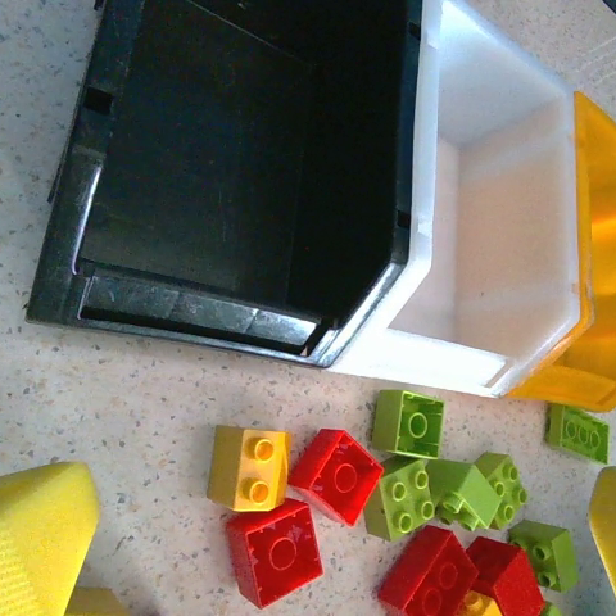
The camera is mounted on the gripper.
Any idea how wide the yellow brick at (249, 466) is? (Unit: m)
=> About 0.033m
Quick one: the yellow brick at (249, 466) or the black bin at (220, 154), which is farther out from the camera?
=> The black bin
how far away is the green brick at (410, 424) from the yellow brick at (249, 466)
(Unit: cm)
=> About 9.3cm
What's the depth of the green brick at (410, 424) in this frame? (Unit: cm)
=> About 25.6cm
